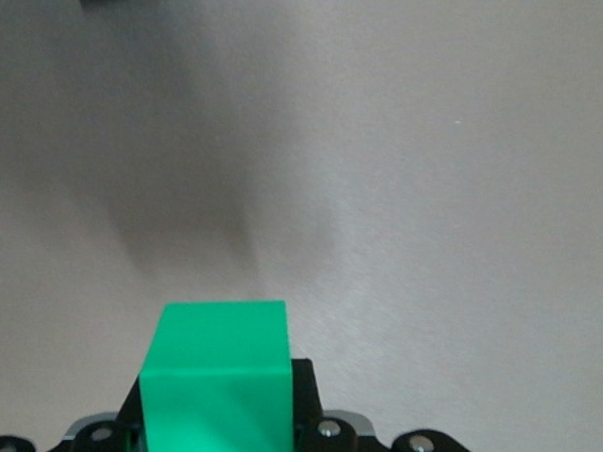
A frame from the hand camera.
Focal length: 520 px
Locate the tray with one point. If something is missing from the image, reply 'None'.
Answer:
None
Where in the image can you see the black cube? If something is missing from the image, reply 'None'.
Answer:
None
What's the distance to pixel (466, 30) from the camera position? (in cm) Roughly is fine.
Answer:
Approximately 21cm
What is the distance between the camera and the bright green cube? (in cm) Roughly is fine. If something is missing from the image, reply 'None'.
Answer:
Approximately 12cm
